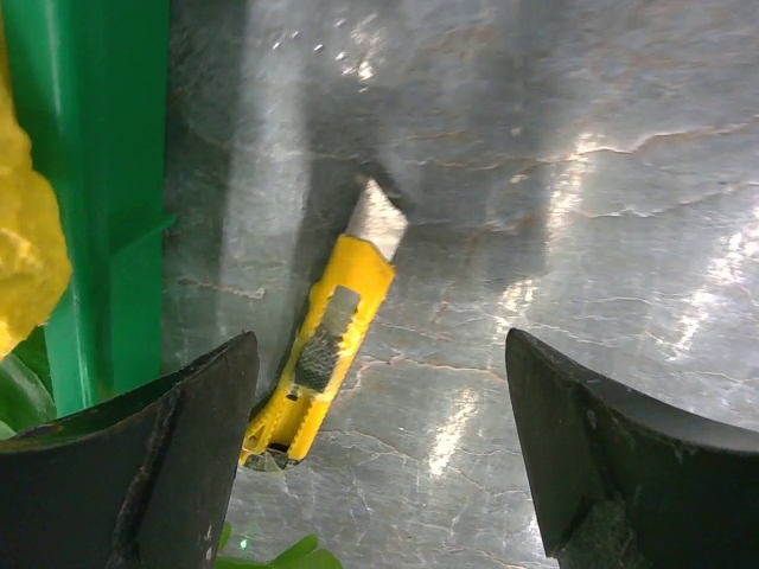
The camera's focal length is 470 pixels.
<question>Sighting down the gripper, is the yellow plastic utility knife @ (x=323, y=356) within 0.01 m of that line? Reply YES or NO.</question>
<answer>NO</answer>
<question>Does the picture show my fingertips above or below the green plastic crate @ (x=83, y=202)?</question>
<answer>below</answer>
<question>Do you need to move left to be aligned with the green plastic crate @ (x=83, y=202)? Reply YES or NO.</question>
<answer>YES</answer>
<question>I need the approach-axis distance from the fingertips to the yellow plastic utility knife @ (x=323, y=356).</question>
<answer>approximately 1.1 cm</answer>
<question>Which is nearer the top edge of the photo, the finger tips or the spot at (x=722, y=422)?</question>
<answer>the finger tips</answer>
